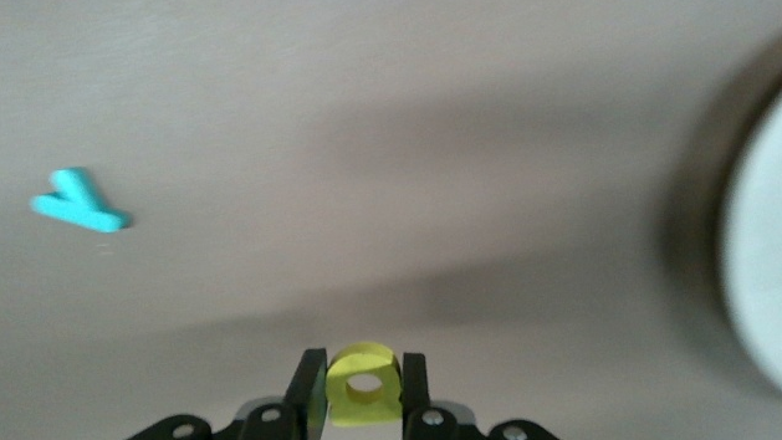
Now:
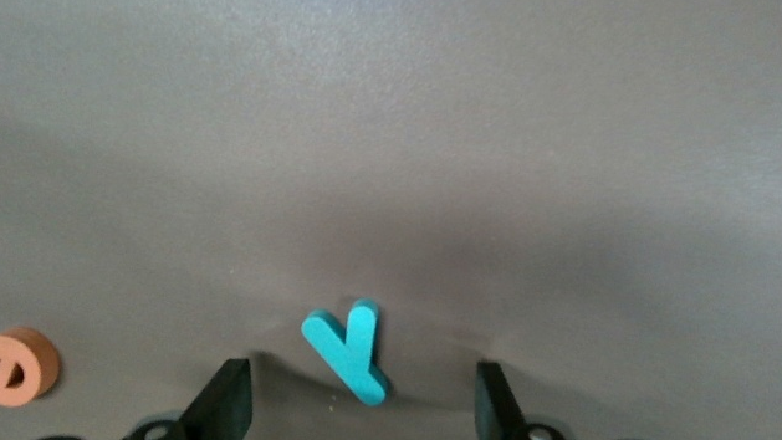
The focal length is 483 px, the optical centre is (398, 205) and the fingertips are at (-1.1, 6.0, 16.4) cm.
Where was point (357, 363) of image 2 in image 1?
[86, 209]
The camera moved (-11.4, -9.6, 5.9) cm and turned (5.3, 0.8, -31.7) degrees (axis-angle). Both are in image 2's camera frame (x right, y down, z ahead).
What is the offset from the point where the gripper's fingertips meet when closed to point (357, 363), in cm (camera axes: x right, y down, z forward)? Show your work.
In image 1: (86, 209)
Lens distortion: small
Corrected for the turn = (86, 209) rotated by (-5.3, -0.8, 31.7) degrees = (113, 85)
Disparity in y = 85 - 363 = -278 px
Pixels from centre = 85 - 205 = -120 px
Depth = (focal length × move down - pixels from centre × move ahead) / disparity = (483 × (-9.6) - (-120) × 5.9) / (-278) = (-4636.8 - (-708)) / (-278) = -3928.8 / (-278) = 14.1 cm
Right of the camera = (x - centre x) × depth / focal length = (357 - 398) × 14.1 / 483 = -1.2 cm
Down from the camera = (y - centre y) × depth / focal length = (363 - 205) × 14.1 / 483 = 4.6 cm
Offset = (right, down, depth) - fingertips = (-1.2, 4.6, 14.1) - (-1.1, 6.0, 16.4) = (-0.1, -1.4, -2.3) cm
Between the fingers? maybe
